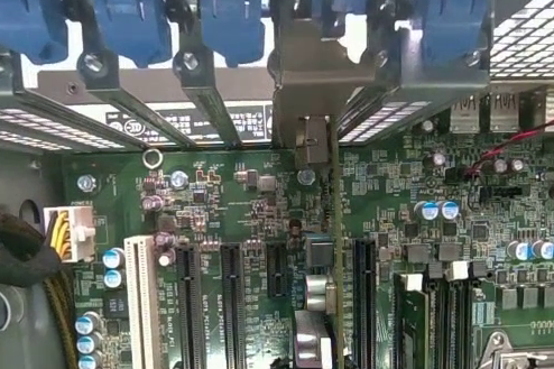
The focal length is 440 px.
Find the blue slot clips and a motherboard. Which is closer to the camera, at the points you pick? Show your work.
Blue slot clips: at (233, 15), depth: about 8.0 cm
Motherboard: at (496, 228), depth: about 21.1 cm
Depths: 8.0 < 21.1
Answer: blue slot clips
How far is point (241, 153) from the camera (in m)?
0.20
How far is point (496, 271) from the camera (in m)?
0.21
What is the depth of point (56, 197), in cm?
20.4
